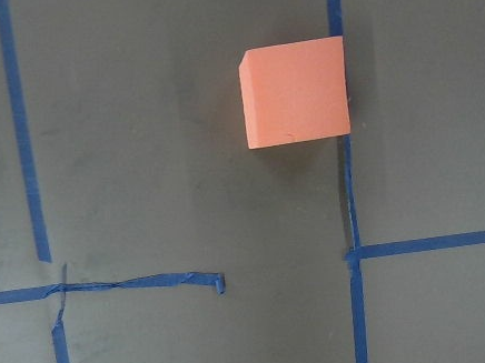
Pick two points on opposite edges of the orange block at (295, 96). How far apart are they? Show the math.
Real span ≈ 6.1 cm
Opposite edges: (288, 44), (302, 140)
Apparent span = sqrt((302 - 288)^2 + (140 - 44)^2) = 97 px
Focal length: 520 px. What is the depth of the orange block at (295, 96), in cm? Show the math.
Depth = focal length * real span / apparent span = 520 * 6.1 / 97 = 32.7 cm
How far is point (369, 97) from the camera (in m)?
0.387
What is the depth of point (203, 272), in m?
0.405
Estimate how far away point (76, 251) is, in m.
0.399
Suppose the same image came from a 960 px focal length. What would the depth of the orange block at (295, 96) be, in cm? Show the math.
Depth = focal length * real span / apparent span = 960 * 6.1 / 97 = 60.4 cm
